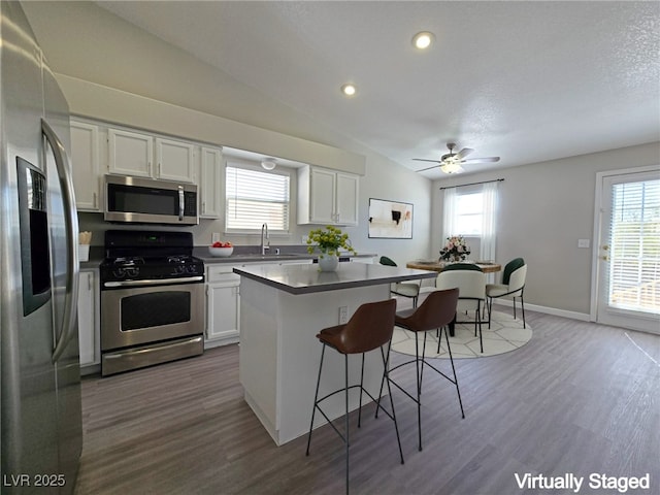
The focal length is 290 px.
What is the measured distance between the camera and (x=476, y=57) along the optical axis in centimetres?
256

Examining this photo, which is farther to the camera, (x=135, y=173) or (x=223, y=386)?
(x=135, y=173)

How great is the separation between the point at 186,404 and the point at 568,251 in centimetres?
551

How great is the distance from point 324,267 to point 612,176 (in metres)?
4.74

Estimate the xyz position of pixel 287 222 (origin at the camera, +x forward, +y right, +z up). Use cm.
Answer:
(436, -65, 39)

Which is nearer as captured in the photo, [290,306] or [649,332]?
[290,306]

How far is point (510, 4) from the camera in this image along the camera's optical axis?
2037mm

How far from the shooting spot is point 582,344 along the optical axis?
11.0 ft

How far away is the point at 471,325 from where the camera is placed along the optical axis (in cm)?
403

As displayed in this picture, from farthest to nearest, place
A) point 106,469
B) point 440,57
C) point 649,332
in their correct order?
point 649,332, point 440,57, point 106,469

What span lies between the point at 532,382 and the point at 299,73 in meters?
3.93

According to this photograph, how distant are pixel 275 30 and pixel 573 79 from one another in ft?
9.47

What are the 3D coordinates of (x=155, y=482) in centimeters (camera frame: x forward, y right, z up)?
(145, -89, -119)

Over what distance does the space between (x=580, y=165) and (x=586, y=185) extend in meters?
0.32

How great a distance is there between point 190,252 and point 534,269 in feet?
17.5

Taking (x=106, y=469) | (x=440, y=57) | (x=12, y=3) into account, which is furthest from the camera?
(x=440, y=57)

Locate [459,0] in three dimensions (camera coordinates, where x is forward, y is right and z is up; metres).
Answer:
(2.06, 0.93, 1.78)

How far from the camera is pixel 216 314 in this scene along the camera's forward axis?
123 inches

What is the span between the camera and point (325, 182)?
14.3ft

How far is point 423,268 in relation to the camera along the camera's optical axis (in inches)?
147

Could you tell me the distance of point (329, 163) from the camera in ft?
14.3

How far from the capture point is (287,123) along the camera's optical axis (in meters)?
4.14
